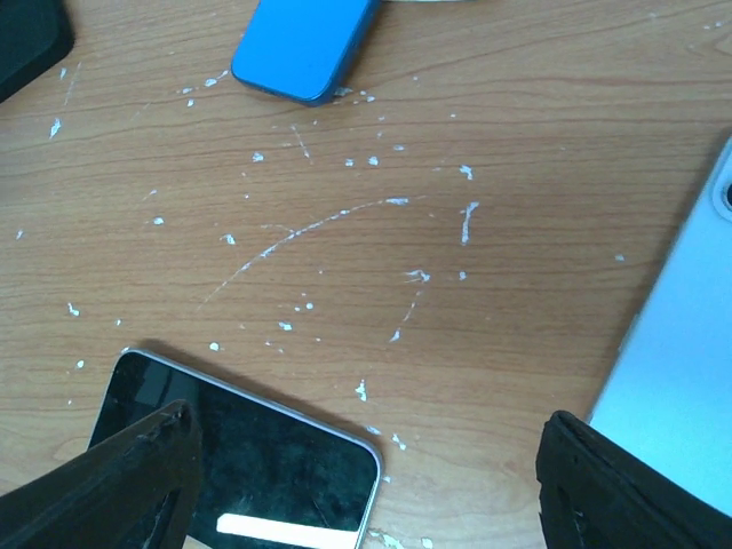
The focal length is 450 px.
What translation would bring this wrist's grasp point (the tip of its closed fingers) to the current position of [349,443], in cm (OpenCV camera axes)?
(-0.8, 4.2, 9.8)

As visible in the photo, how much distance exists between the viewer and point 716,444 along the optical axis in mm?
160

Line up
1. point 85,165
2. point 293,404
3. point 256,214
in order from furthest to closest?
point 85,165
point 256,214
point 293,404

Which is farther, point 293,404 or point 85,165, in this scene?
point 85,165

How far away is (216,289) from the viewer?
232mm

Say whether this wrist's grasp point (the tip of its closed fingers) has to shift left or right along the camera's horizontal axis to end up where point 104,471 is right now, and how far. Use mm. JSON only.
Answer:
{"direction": "left", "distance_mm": 39}

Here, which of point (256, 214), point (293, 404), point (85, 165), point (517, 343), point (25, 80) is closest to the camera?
point (517, 343)

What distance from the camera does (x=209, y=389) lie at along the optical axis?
21.4 cm

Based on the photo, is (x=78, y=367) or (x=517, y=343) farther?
(x=78, y=367)

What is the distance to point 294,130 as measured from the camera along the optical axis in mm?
235

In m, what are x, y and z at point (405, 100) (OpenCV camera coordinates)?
(0.020, -0.085, 0.221)

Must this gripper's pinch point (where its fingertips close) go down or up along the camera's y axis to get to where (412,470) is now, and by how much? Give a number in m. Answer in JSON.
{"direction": "down", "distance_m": 0.053}

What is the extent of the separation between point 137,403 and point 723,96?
11.80 inches

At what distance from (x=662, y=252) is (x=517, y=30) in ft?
0.40

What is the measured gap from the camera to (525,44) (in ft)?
0.69

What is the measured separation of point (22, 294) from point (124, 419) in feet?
0.37

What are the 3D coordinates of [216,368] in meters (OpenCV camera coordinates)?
(-0.075, 0.049, 0.225)

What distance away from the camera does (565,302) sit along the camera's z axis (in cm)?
18.7

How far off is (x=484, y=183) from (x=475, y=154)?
15mm

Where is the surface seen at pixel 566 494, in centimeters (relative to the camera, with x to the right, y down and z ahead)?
(3.8, 4.1, 8.3)

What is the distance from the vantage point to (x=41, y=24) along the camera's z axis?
289 mm

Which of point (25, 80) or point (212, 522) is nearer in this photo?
point (212, 522)

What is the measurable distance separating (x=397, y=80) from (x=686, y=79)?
0.13 metres

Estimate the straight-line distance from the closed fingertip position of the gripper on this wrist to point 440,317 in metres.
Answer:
0.11

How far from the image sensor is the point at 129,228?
254mm

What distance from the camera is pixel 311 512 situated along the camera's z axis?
0.19 m

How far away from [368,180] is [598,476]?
172mm
